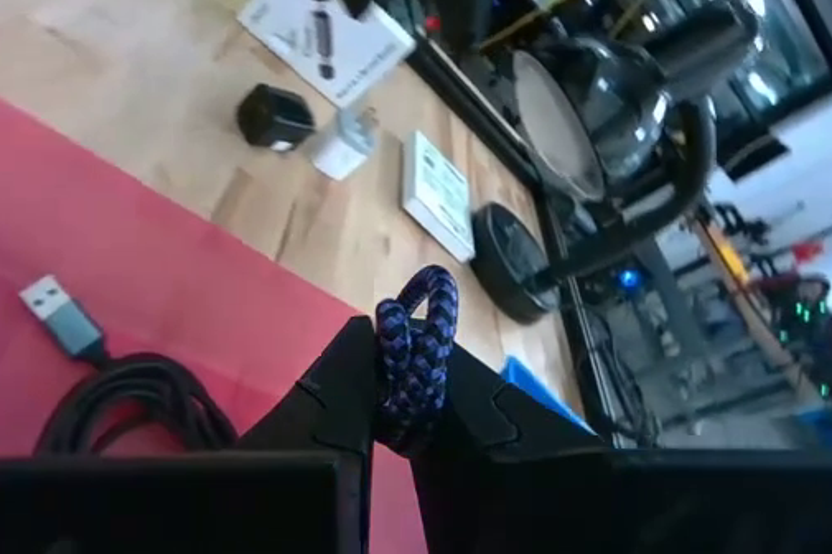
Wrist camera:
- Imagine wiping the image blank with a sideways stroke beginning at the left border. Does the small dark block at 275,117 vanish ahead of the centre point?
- yes
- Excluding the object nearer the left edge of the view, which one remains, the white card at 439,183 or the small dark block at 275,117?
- the white card
